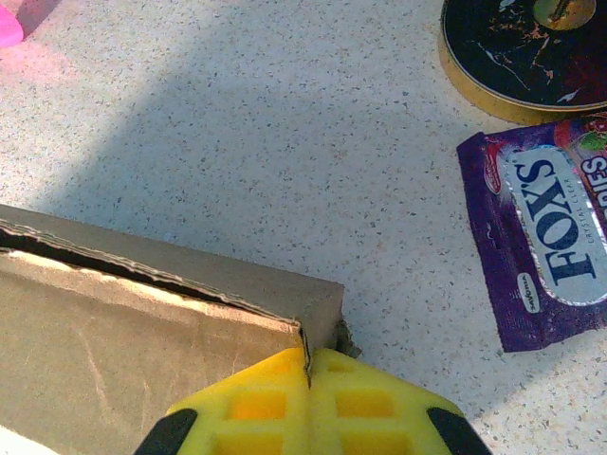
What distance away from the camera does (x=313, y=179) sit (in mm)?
283

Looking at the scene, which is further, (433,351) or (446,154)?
(446,154)

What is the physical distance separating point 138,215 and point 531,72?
0.31 m

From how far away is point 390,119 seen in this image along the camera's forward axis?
279 mm

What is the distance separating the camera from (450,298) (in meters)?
0.24

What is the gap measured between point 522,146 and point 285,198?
0.16 meters

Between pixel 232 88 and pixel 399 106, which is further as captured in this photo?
pixel 232 88

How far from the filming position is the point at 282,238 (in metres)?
0.28

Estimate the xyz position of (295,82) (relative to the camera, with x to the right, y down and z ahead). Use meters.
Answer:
(-0.008, -0.124, 0.310)

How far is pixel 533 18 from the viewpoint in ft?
0.82

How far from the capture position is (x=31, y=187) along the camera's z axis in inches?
14.15

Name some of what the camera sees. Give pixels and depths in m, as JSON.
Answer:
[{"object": "disc", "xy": [526, 58], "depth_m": 0.243}, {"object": "packet", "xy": [545, 238], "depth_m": 0.207}]

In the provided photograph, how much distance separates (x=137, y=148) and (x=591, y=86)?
34.8 centimetres

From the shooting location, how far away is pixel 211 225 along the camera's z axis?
29.6 cm

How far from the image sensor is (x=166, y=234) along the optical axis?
30.5cm

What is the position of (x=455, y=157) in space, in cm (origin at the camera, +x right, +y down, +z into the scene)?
(10.6, -5.1, 25.9)

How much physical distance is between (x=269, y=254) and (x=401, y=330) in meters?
0.11

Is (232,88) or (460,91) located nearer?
(460,91)
